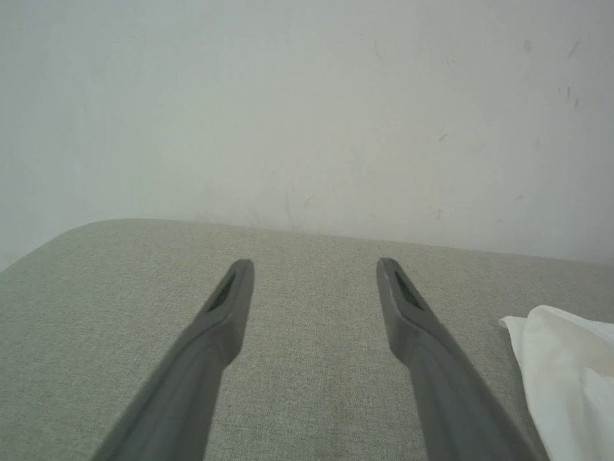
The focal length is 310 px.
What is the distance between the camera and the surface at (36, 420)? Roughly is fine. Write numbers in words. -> two hundred eight millimetres
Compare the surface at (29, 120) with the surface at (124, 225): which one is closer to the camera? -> the surface at (124, 225)
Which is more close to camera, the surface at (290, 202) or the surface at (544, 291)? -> the surface at (544, 291)
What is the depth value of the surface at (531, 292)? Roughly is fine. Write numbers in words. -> three hundred two millimetres
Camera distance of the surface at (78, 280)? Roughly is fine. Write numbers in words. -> three hundred thirty-six millimetres
